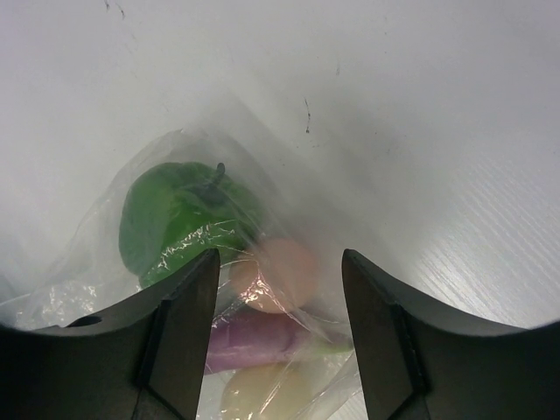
Question: Which side should I shove the green pepper at (185,209) from, right or left, so it slides out of the frame across the more distant side edge?
(A) right (B) left
Answer: (B)

Question: A stop to keep the green pepper at (185,209) from being shoved away by the gripper should go on which side of the green pepper at (185,209), left or right, in the camera's view?
(A) left (B) right
Answer: (A)

